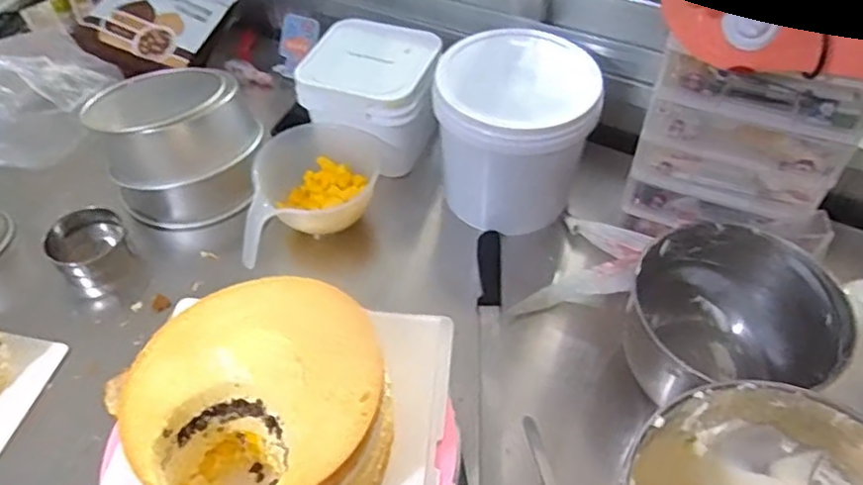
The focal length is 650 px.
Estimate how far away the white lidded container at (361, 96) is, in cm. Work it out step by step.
Endpoints: (381, 23), (382, 175)
Real size ≈ 21.5 cm
Size in the image = √((382 - 381)² + (175 - 23)²) = 152 px
Depth = focal length · real size / size in the image = 650 · 21.5 / 152 = 91.9 cm
